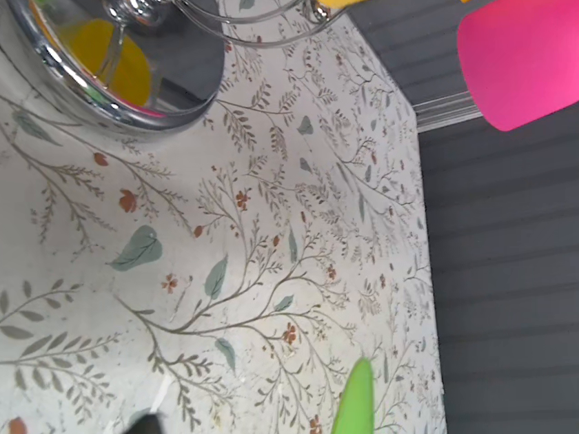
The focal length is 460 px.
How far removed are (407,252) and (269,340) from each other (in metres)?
0.346

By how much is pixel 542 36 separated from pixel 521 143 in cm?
59.4

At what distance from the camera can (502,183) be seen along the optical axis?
2.559 ft

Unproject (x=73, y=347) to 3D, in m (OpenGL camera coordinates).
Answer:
(-0.093, -0.053, -0.236)

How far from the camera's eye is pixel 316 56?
0.496m

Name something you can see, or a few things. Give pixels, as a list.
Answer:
- pink wine glass (554, 47)

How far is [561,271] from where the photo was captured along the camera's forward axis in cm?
69.1

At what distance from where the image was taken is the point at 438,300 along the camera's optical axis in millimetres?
798

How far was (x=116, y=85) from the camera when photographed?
0.815 ft

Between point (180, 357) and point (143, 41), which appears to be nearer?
point (143, 41)

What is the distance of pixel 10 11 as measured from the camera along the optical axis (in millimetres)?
219

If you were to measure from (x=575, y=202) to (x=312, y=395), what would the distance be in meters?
0.572

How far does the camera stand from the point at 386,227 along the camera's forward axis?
598 millimetres

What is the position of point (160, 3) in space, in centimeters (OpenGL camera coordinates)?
(-6.9, 11.1, -26.7)

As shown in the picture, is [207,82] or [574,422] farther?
[574,422]

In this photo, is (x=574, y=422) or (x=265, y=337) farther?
(x=574, y=422)

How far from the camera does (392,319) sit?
22.21 inches

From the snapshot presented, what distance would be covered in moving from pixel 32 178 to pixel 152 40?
0.304ft
